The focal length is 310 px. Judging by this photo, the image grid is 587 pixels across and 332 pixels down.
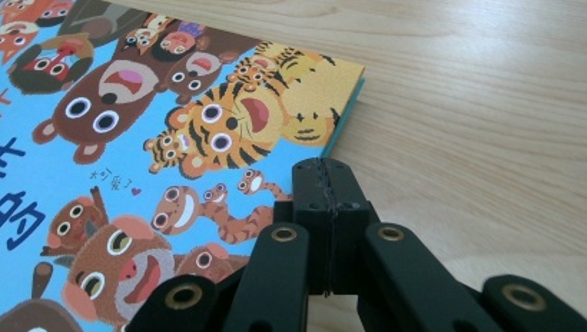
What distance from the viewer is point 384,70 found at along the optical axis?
0.502 ft

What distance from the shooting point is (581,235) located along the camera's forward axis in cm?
10.8

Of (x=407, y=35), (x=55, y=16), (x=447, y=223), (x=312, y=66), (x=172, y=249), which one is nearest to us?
(x=172, y=249)

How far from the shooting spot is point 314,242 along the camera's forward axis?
7.5 centimetres

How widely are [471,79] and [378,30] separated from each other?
5.4cm

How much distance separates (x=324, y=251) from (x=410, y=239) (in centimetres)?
2.0

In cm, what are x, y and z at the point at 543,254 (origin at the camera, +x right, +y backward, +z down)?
(8.6, -10.7, 3.0)

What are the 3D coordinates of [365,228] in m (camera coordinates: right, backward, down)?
(0.017, -0.074, 0.015)

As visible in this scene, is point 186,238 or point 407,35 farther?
point 407,35

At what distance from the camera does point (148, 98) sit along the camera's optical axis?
139 mm

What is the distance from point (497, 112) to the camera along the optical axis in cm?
13.5

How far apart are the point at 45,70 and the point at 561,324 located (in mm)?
220

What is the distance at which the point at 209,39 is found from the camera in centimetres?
16.4

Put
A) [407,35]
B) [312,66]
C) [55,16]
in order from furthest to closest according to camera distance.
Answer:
[55,16] > [407,35] > [312,66]

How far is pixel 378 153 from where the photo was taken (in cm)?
13.2

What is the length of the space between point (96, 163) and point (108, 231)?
32 mm

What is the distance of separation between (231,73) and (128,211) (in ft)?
0.26

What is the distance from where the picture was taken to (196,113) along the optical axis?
0.422 feet

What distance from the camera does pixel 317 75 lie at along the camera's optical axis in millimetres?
132

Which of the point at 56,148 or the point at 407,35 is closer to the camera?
the point at 56,148

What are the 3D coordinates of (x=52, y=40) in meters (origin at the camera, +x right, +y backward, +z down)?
(-0.137, -0.175, -0.071)

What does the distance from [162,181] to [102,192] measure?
0.067ft

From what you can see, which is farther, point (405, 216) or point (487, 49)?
point (487, 49)
